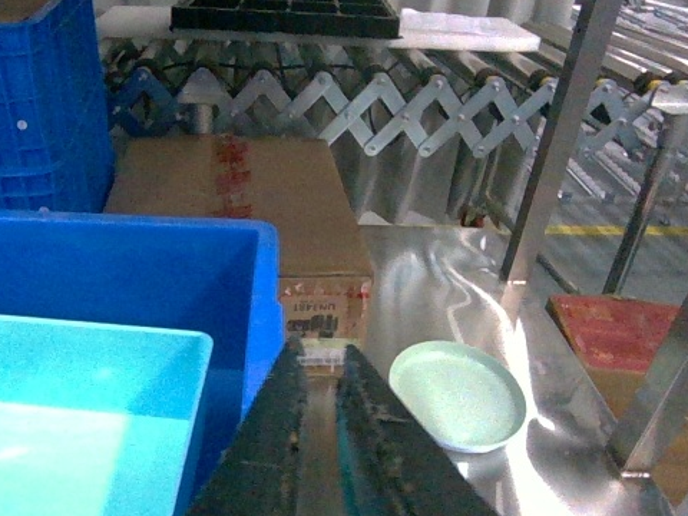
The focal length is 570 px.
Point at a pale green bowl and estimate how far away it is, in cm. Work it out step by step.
Pixel: (457, 394)
Opposite edges: (411, 346), (507, 441)
Apparent size = √((507 - 411)² + (441 - 346)²) = 135 px
True size ≈ 18.2 cm
Distance = focal length × true size / apparent size = 570 × 18.2 / 135 = 76.8 cm
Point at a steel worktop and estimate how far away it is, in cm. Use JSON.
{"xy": [572, 478], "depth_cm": 68.6}
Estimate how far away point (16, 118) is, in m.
0.618
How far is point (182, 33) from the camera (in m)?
1.173
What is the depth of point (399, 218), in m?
1.874
